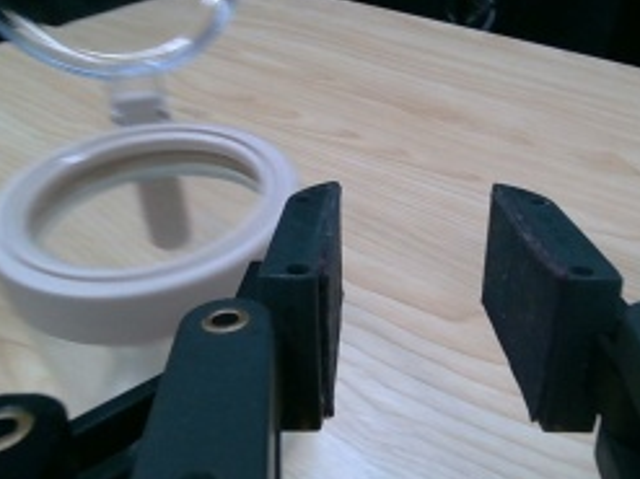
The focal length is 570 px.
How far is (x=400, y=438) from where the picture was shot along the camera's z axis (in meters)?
0.20

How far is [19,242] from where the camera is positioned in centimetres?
14.2

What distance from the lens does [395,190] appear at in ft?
1.03

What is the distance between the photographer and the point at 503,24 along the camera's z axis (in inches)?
68.63

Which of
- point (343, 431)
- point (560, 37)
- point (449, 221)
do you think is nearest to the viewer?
point (343, 431)

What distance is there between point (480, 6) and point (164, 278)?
1.89 meters

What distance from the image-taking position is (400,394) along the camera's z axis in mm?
211

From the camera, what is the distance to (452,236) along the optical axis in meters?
0.28

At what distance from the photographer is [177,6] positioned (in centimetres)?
17.5

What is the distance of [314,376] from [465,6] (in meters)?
1.88

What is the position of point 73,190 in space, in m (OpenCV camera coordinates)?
(-0.071, -0.015, 0.171)

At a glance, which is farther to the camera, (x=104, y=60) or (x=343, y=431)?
(x=343, y=431)

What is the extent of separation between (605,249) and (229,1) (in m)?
0.21

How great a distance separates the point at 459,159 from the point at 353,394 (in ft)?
0.59

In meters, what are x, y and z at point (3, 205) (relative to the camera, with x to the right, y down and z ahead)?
(-0.082, -0.009, 0.153)

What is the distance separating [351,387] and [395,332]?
0.105 feet

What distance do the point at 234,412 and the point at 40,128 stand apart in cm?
37.6

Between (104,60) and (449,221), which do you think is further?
(449,221)

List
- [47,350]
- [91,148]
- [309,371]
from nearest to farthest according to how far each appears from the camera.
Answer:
[309,371], [91,148], [47,350]

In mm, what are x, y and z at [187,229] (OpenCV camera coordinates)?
(-53, -4, 235)

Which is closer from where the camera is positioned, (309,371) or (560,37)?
(309,371)

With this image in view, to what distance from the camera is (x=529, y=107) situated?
389mm

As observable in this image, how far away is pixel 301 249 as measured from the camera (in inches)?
3.20
